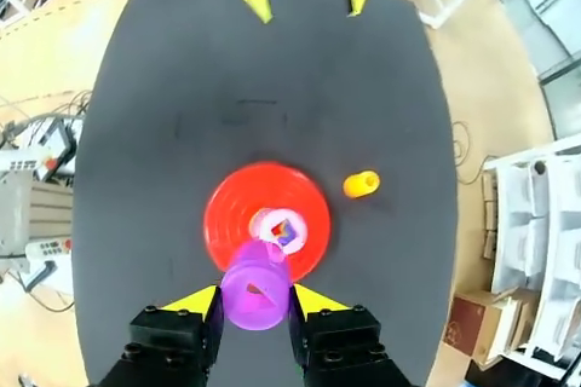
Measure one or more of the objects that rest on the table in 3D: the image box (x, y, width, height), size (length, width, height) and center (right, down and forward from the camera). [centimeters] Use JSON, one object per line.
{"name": "yellow cup", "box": [343, 171, 37, 27], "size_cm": [3.7, 3.0, 4.9], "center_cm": [9.8, -1.1, 34.9]}

